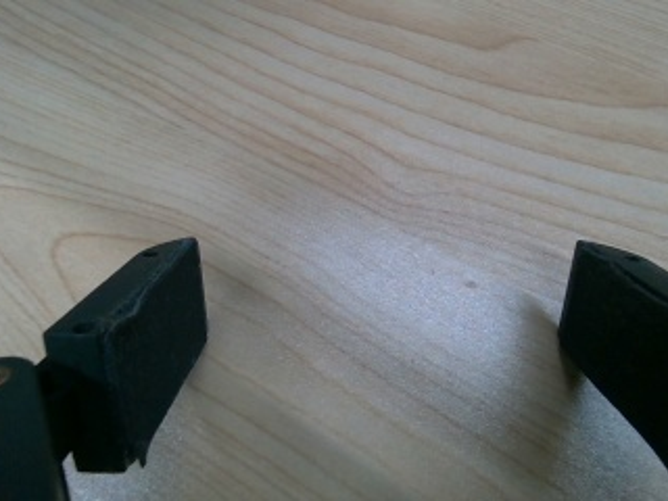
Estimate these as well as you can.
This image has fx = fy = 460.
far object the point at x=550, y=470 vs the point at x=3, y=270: The point at x=3, y=270
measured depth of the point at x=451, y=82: 13.5cm
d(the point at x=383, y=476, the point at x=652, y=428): 4.7cm
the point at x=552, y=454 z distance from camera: 8.9cm
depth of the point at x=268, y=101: 13.3cm
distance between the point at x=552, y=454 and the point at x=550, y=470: 0.3cm
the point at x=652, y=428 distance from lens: 6.8cm
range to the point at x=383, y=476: 8.8cm
